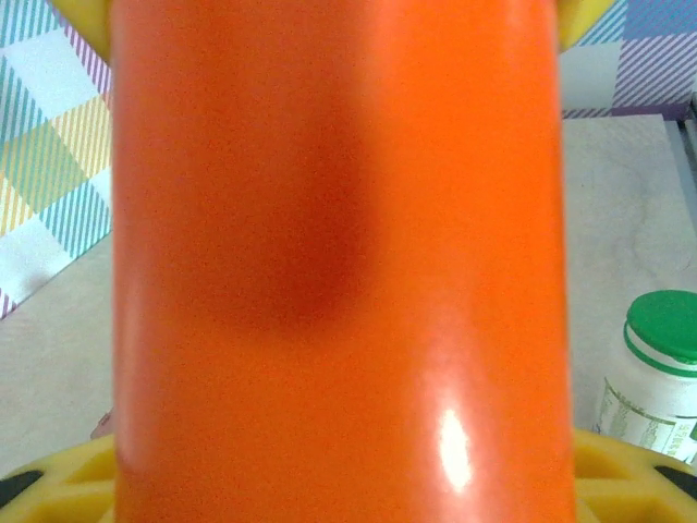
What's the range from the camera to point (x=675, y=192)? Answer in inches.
approximately 16.4 inches
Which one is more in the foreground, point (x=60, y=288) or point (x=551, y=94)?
point (x=551, y=94)
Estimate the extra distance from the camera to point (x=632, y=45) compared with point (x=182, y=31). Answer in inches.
approximately 20.1 inches
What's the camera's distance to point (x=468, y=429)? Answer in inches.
approximately 1.7 inches
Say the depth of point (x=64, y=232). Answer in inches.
approximately 22.8 inches
